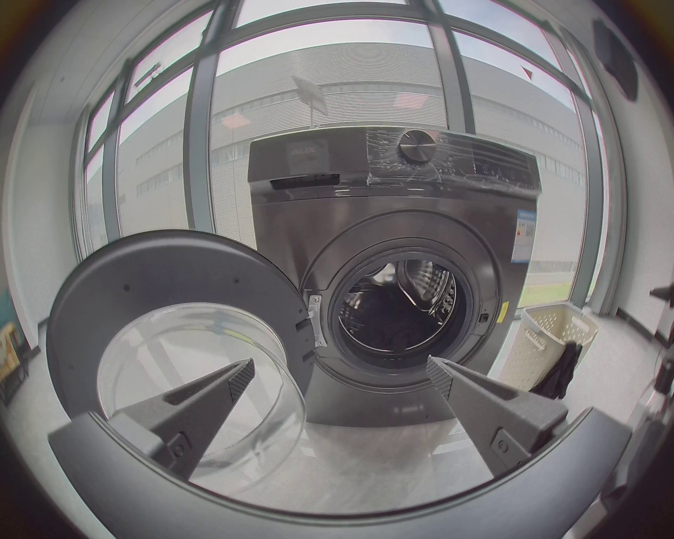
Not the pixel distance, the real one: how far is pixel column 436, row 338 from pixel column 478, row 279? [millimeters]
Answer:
Somewhere around 204 millimeters.
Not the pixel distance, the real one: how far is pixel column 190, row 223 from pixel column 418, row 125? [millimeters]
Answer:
Somewhere around 1358 millimeters.
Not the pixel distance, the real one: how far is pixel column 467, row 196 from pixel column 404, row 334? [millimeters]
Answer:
Somewhere around 388 millimeters.
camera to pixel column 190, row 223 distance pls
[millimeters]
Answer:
Around 881 millimeters.
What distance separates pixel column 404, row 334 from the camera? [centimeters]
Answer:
The depth is 48.8 centimeters.
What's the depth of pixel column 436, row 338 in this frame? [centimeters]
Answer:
I'd estimate 43.7 centimeters.
